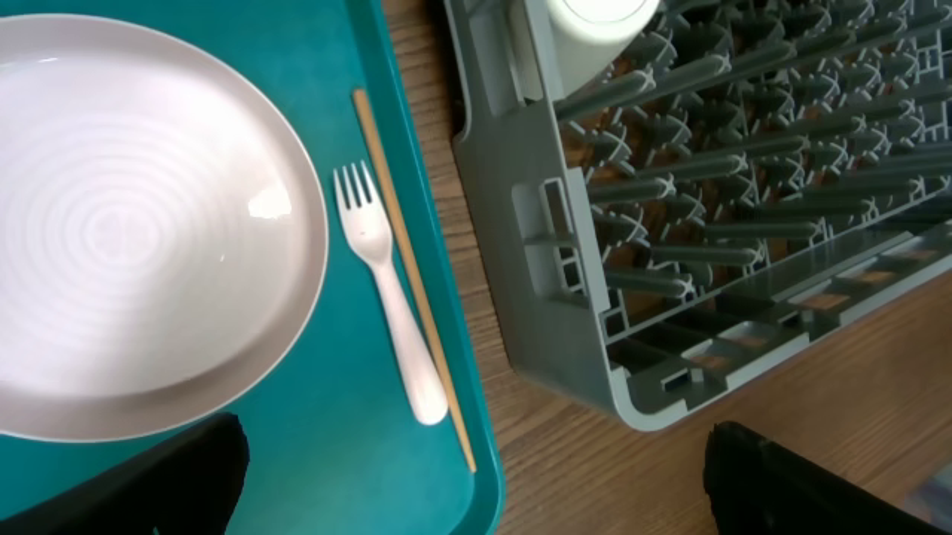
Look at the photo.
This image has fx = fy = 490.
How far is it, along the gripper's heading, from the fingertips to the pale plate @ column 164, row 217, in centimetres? It's 14.7 cm.
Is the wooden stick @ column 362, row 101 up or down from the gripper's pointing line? For pointing at the wooden stick @ column 362, row 101, the required vertical shift in the gripper's own frame is up.
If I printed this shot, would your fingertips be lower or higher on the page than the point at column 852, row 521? The fingertips are higher in the shot.
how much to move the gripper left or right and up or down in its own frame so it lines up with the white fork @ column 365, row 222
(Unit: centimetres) To line the gripper up with the white fork @ column 365, row 222 in its own frame, it should move 6.1 cm to the left and 2.2 cm down.
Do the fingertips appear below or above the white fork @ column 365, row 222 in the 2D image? The fingertips appear below the white fork @ column 365, row 222 in the 2D image.
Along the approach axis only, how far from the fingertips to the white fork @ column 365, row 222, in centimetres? Something like 17.9 cm.
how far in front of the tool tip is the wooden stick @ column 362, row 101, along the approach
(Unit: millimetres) Around 203 mm to go.
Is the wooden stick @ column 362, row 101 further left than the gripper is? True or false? true
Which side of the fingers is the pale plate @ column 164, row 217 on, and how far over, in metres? Roughly 0.151 m to the left.
